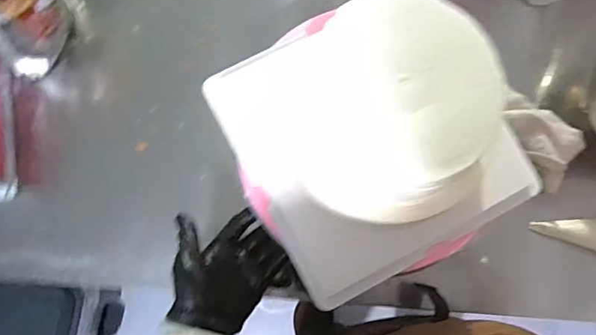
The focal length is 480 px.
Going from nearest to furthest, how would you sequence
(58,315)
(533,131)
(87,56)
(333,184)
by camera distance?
(333,184) < (533,131) < (87,56) < (58,315)

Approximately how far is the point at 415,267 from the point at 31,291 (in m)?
0.830

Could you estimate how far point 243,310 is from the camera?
1.674ft

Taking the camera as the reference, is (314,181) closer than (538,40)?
Yes

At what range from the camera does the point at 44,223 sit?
25.46 inches

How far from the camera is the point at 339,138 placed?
414 mm

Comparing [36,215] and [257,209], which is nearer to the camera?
[257,209]

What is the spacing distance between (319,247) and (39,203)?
394 mm

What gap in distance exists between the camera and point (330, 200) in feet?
1.391

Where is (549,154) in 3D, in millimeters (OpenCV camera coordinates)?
(323, -17, 589)

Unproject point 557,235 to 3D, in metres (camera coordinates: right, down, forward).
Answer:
(0.344, 0.091, 0.602)

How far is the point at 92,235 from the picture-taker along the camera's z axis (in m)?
0.680

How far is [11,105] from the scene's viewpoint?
2.118ft

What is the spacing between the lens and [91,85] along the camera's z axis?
69.4cm

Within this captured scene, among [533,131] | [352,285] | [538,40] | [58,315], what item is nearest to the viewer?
[352,285]

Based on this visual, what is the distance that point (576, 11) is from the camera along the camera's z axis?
818 mm

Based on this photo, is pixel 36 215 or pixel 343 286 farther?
pixel 36 215

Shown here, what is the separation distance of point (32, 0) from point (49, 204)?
255 millimetres

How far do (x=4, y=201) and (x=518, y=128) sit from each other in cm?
65.1

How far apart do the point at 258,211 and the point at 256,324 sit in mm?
841

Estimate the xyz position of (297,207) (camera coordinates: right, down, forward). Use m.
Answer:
(0.001, 0.042, 0.485)

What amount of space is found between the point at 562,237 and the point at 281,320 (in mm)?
843

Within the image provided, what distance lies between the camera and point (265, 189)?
499mm
